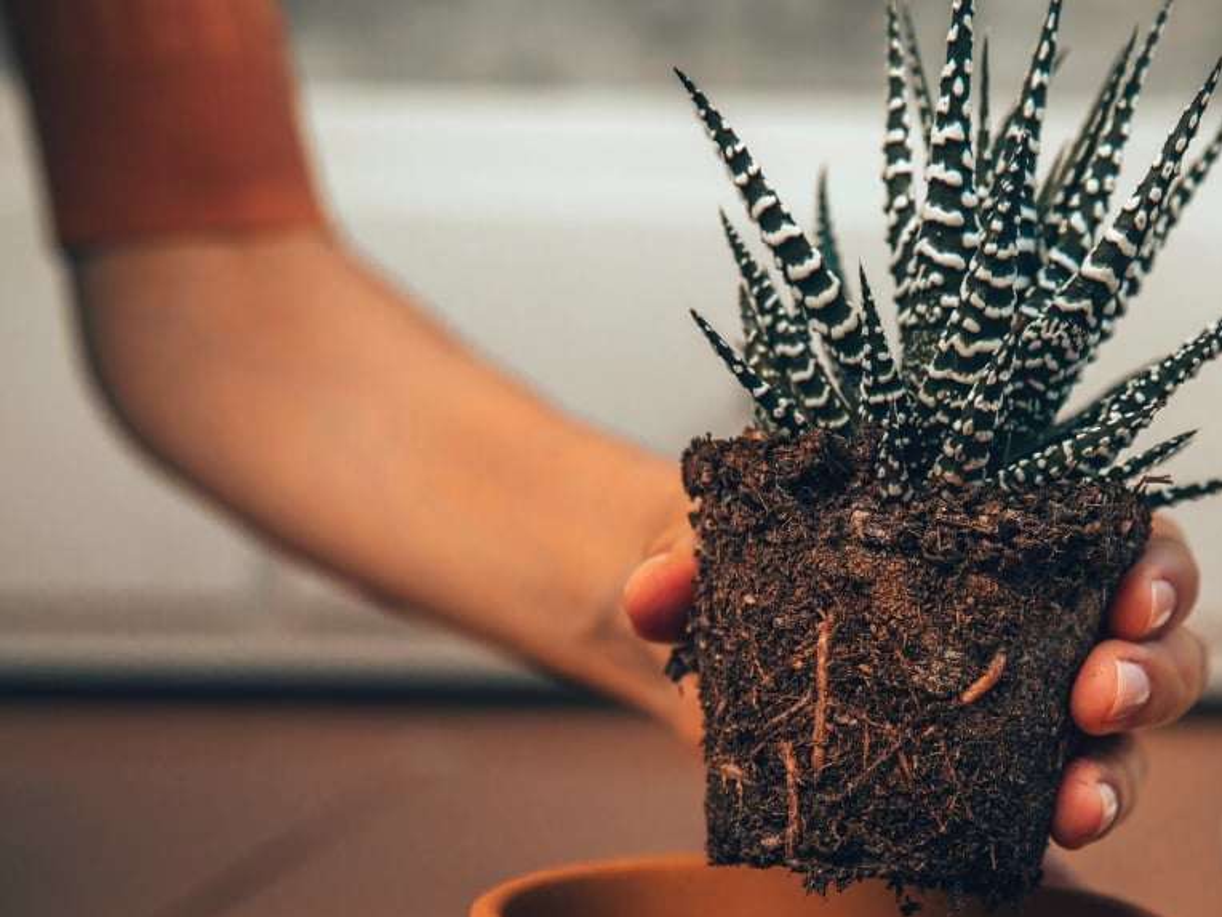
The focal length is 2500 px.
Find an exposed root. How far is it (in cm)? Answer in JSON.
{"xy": [822, 692], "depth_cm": 43.9}
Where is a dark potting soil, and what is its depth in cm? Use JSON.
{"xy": [891, 663], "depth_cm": 43.7}
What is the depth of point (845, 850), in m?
0.441
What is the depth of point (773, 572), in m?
0.446
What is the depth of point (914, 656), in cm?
43.6
